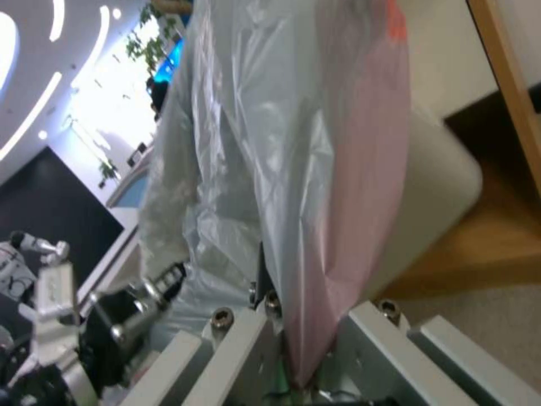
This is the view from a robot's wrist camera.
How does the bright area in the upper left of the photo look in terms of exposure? It is overexposed, with the brightest parts washed out to white.
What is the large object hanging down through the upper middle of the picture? A translucent plastic bag
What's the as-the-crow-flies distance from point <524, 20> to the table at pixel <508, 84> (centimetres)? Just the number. 36.9
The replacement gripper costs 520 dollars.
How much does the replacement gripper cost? The replacement gripper costs 520 dollars.
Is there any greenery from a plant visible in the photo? Yes, some green leaves can be seen toward the upper left.
